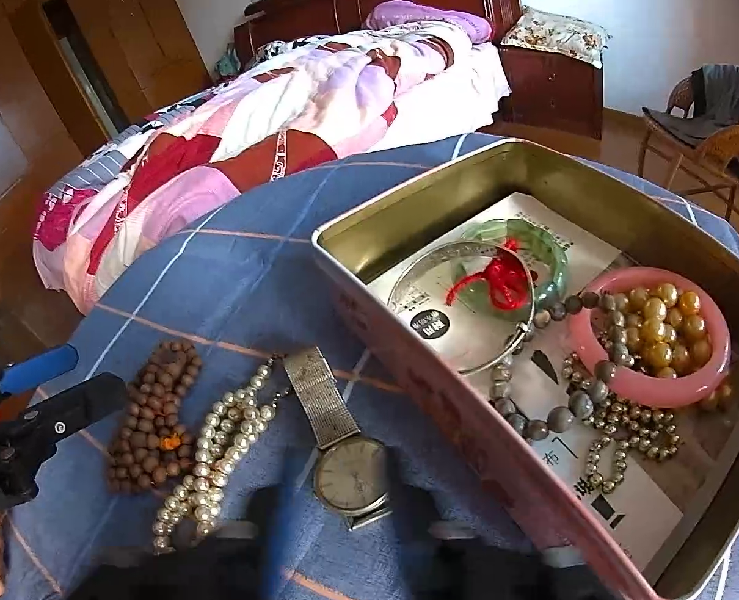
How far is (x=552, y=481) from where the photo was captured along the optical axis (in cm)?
7.5

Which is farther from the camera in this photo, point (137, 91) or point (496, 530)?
point (137, 91)

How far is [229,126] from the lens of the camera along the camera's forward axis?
740 mm

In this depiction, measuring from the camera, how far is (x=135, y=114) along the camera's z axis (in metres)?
2.332

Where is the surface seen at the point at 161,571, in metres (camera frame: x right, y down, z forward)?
(-0.045, 0.057, 0.056)

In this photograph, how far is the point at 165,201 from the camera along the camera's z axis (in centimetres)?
53.6

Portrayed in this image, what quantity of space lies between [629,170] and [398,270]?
5.579ft

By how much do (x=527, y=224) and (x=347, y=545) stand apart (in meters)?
0.181

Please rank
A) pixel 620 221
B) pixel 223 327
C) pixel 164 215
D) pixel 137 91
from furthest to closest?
pixel 137 91 > pixel 164 215 > pixel 223 327 > pixel 620 221

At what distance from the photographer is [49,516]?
0.426 feet

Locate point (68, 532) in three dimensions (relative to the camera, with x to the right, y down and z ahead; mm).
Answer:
(-164, 119, 124)

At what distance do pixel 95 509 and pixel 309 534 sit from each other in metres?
0.126

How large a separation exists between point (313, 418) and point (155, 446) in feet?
0.258

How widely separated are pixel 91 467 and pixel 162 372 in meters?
0.078

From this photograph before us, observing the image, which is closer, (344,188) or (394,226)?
(394,226)

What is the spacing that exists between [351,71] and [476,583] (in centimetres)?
92.8

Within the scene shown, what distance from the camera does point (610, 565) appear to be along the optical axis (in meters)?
0.060

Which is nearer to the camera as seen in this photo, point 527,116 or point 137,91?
point 527,116

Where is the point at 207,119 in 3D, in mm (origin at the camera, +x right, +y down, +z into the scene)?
(-375, -456, 782)

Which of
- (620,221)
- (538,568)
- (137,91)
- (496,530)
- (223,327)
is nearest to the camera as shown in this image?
(538,568)

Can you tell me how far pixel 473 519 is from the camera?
111 mm

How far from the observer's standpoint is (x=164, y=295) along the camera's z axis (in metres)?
0.243

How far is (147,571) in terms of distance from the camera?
2.14 inches
